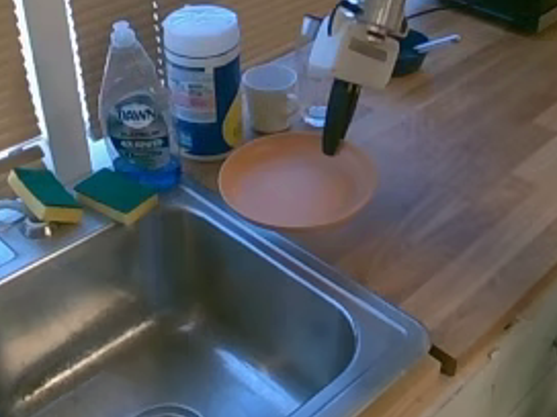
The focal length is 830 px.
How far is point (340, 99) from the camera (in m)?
1.08
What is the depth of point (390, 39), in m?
1.11
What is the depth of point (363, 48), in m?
1.07
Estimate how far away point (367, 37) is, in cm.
107.3
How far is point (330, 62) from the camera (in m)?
1.00
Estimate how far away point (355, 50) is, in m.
1.05
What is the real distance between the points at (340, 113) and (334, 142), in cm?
4.0
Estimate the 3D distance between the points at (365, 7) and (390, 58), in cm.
12.8
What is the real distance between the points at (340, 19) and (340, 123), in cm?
15.0
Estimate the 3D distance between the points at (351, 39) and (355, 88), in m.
0.09
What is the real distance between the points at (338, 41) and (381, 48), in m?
0.14
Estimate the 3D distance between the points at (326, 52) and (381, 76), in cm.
16.4
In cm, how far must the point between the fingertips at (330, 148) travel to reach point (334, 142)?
1.6
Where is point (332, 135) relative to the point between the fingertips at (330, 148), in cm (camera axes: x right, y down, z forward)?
0.2, -1.7, -1.2
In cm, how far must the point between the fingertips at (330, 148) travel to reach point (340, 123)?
4.0
